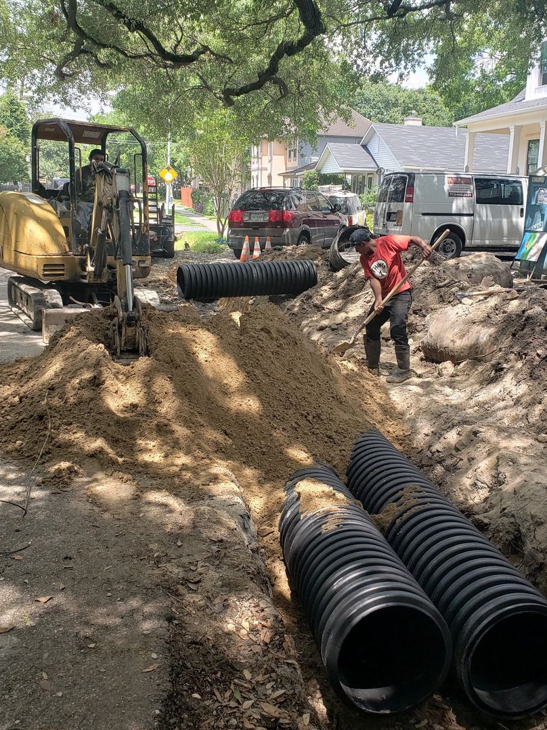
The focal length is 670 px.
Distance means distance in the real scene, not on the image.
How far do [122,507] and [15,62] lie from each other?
18.1 meters

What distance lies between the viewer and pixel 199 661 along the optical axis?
3.27 meters

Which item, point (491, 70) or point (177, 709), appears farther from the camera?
point (491, 70)

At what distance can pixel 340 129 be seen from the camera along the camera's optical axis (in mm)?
55740

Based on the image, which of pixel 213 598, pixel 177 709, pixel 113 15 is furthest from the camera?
pixel 113 15

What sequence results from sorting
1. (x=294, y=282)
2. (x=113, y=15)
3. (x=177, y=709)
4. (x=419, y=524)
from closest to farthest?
1. (x=177, y=709)
2. (x=419, y=524)
3. (x=294, y=282)
4. (x=113, y=15)

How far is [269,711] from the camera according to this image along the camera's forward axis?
9.98 ft

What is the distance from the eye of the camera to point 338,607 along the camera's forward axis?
3553 millimetres

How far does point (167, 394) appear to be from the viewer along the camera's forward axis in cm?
606

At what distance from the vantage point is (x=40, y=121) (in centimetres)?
1153

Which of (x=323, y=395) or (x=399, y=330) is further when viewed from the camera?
(x=399, y=330)

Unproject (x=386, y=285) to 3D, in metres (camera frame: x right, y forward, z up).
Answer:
(1.40, 8.25, 0.98)

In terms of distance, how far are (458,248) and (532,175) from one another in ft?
8.97

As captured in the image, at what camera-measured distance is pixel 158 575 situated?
154 inches

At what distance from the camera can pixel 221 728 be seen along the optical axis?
2.90 m

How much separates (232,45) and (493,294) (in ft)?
35.8

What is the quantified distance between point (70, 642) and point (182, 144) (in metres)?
36.6

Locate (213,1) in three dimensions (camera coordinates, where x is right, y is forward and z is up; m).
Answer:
(-1.30, 14.62, 7.94)

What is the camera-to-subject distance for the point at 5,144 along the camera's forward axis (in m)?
59.7

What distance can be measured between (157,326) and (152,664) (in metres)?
4.40

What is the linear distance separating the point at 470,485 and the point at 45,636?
11.5ft

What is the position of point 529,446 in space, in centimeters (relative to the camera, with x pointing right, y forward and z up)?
(221, 572, -70)

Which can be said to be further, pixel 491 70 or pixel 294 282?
pixel 491 70
